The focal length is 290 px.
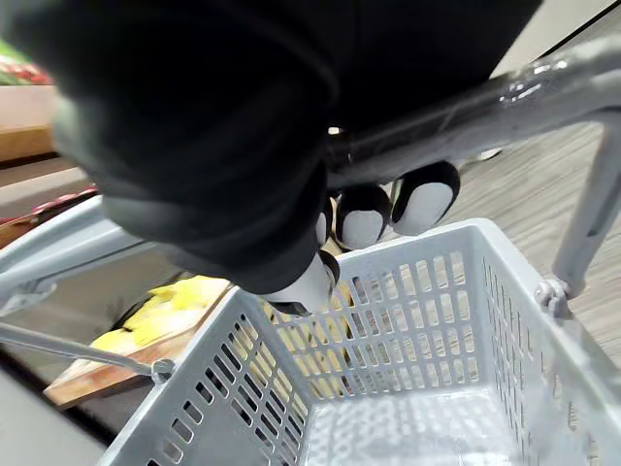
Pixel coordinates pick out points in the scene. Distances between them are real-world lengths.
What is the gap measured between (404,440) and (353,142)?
36.0 cm

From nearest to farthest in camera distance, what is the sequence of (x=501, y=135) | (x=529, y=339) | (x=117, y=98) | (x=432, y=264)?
(x=117, y=98) < (x=501, y=135) < (x=529, y=339) < (x=432, y=264)

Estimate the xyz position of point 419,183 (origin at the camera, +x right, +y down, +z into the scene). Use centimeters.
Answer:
(3.4, -1.8, 8.4)

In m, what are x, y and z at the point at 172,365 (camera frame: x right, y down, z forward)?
(-0.119, 0.108, 0.264)

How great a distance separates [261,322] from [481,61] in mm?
333

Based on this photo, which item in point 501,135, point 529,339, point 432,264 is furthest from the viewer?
point 432,264

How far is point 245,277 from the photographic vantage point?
7.8 cm

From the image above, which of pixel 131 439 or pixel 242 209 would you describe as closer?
pixel 242 209

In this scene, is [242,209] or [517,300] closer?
[242,209]

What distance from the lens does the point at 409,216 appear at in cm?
9.9

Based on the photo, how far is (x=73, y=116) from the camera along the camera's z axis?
46 mm

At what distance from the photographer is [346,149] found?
7.3cm

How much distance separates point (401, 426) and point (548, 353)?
23.7 centimetres

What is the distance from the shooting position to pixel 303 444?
357 millimetres

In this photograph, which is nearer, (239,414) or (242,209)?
(242,209)

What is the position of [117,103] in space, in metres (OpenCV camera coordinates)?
(-0.028, -0.022, 0.044)

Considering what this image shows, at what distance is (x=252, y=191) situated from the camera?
5.7 cm

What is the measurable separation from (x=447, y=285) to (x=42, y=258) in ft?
1.018

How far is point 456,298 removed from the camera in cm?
29.2

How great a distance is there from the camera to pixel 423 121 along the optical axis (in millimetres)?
66

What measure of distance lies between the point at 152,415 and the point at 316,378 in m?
0.203

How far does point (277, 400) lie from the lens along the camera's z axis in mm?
349

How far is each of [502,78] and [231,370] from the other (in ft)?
1.041
